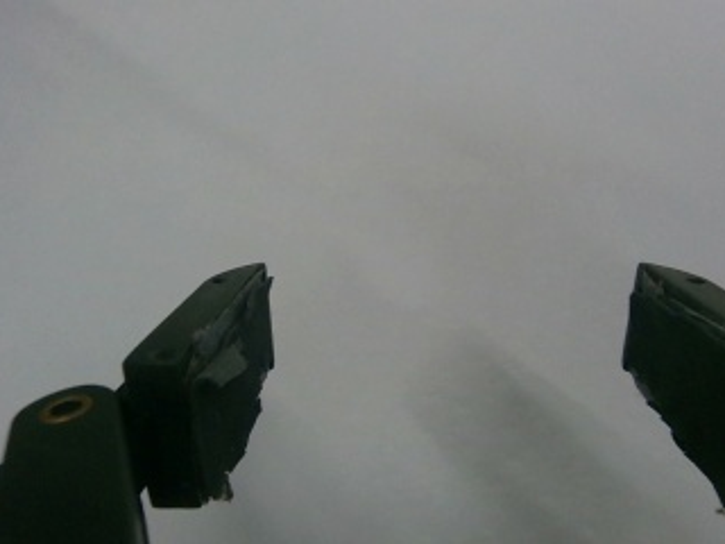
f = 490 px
Give the depth of the spot at (495, 427) relative to the camera. Give it in cm. Roughly is fine.
It's about 13 cm away.
Compared with the spot at (660, 128), is the spot at (48, 98) farther from the camera? Yes or no?
Yes.
How far from the camera would you say the spot at (411, 116) is? Give it in cm. Roughly is fine.
That's 19 cm.
Quick check: how far is the spot at (495, 427) from the spot at (411, 116)? Give it in cm. Roughly is fine.
I'd say 12 cm.
Tell me the distance between the camera and the spot at (218, 221). Give it in cm. Roughly is fine.
That's 18 cm.
What's the z-distance of the spot at (465, 302) from the camera? Give it in cm. Roughly is fine.
It's roughly 15 cm from the lens.
i need the depth for the spot at (590, 468)
Give it in cm. Roughly is fine.
About 12 cm from the camera.
